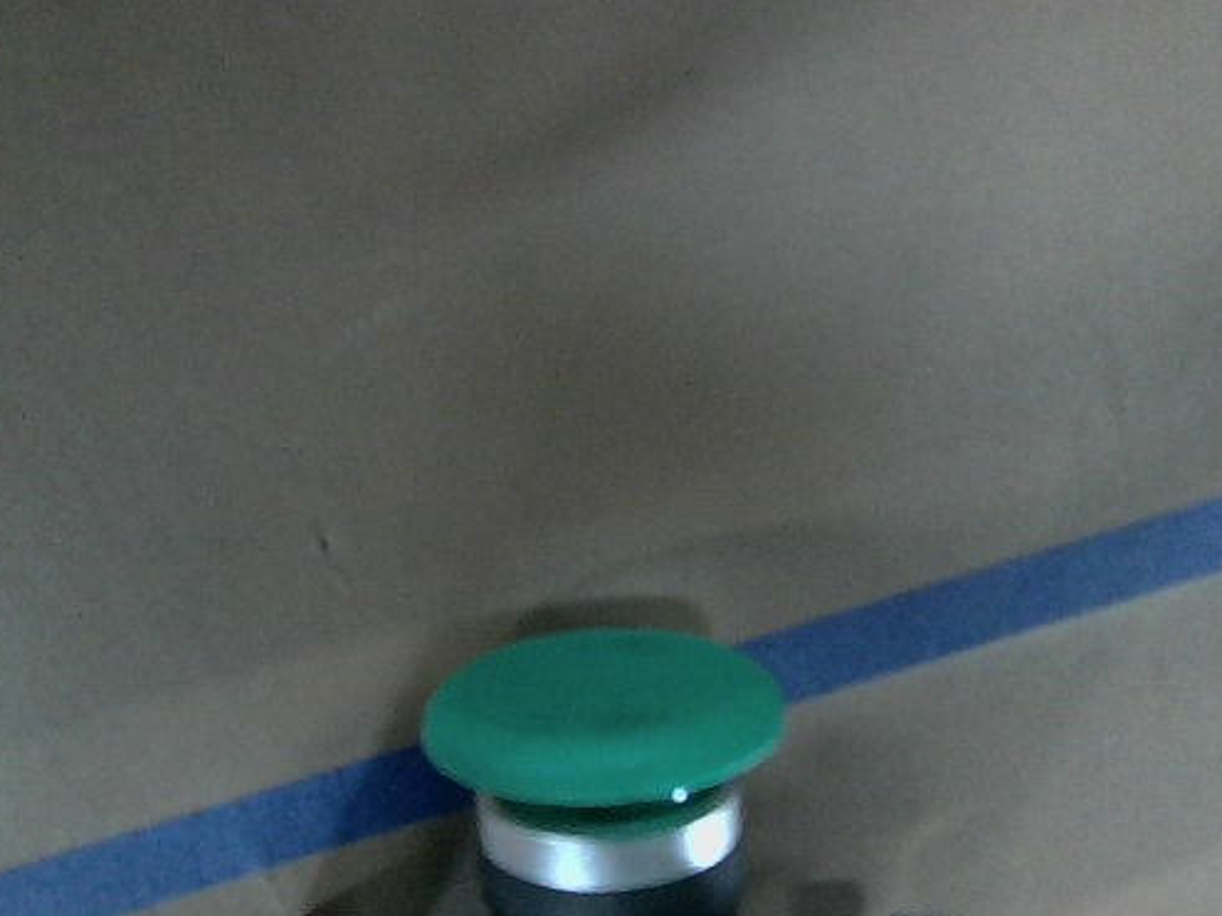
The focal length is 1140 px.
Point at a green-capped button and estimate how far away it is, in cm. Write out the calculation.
Position in the image: (598, 717)
Endpoints: (425, 718), (781, 718)
Span in the image = 781 - 425 = 356 px
Physical span ≈ 3.7 cm
Distance from the camera = focal length × physical span / span in the image = 1140 × 3.7 / 356 = 11.8 cm
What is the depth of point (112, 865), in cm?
14.0
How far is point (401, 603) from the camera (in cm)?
13.9
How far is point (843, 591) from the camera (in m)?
0.147
